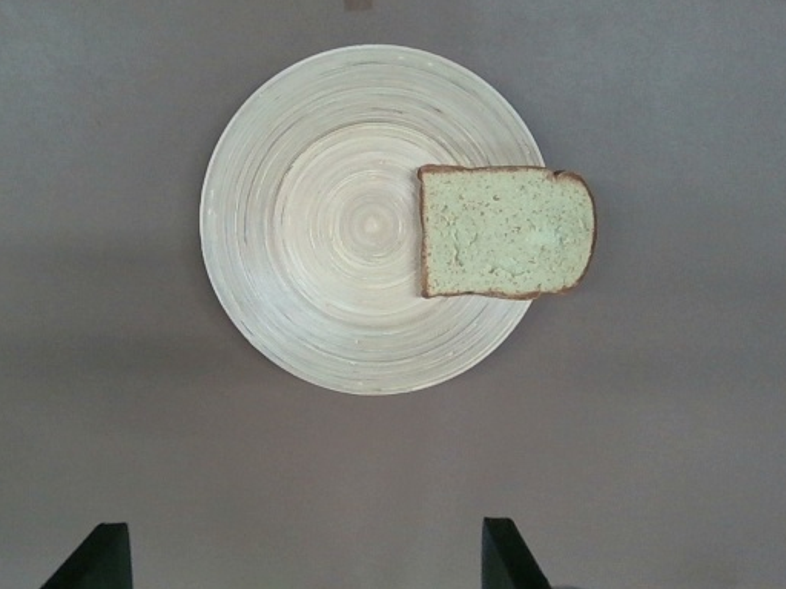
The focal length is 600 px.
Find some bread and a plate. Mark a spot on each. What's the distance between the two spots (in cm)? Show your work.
Bread: at (507, 230), depth ≈ 49.6 cm
Plate: at (309, 217), depth ≈ 53.8 cm
Difference across the image ≈ 16.9 cm
Depth difference = 53.8 - 49.6 = 4.2 cm
Straight-line distance = √(difference across the image² + depth difference²) = √(16.9² + 4.2²) = 17.4 cm
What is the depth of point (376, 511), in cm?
62.6
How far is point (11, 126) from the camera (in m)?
0.526
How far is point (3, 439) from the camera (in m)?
0.610
